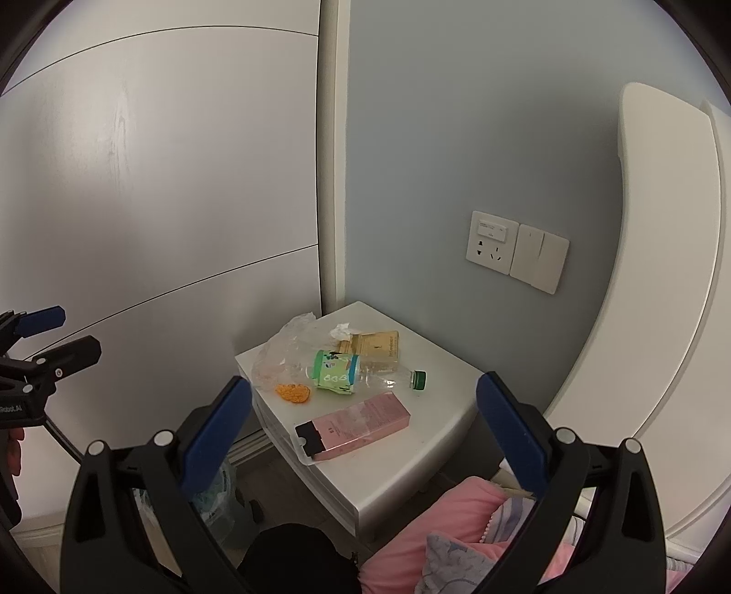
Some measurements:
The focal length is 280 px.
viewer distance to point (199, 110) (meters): 0.371
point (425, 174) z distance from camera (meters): 0.480
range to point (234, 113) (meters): 0.423
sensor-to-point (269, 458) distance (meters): 0.844
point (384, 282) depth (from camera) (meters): 0.666
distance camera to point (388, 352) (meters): 0.518
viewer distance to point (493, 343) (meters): 0.495
